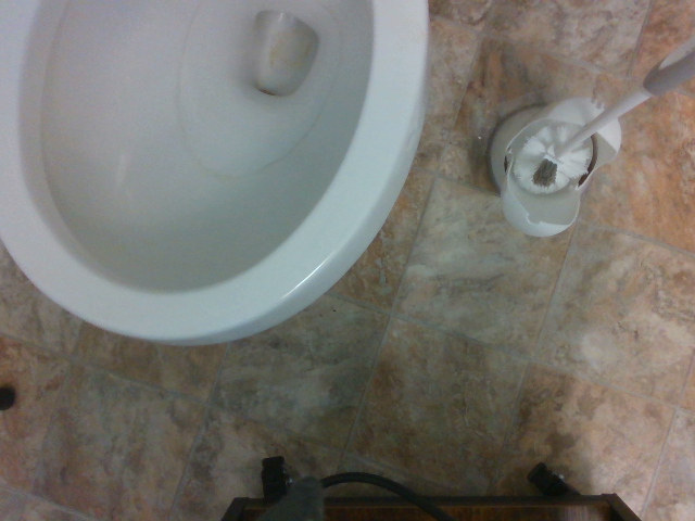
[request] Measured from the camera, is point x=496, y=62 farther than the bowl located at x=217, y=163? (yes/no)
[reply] Yes
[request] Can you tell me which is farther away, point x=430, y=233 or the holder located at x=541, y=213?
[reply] Point x=430, y=233
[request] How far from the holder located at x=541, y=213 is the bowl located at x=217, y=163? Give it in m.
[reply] 0.353 meters
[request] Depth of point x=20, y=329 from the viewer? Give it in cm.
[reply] 90.1 centimeters
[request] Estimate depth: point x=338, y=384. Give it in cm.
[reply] 88.6 centimeters
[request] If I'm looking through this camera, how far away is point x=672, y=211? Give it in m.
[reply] 0.868 meters
